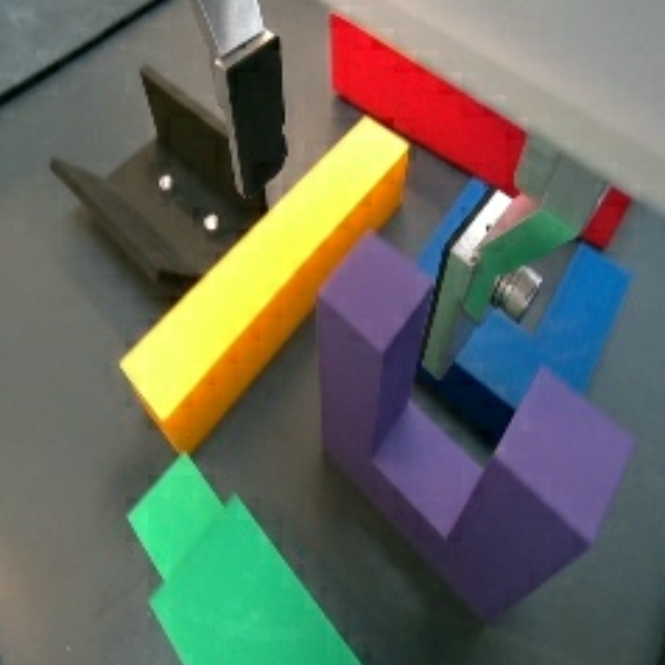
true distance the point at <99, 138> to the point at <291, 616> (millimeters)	355
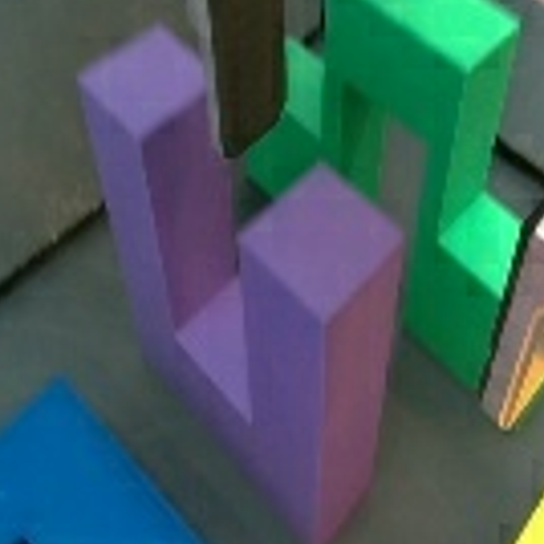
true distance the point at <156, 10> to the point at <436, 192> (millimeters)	169
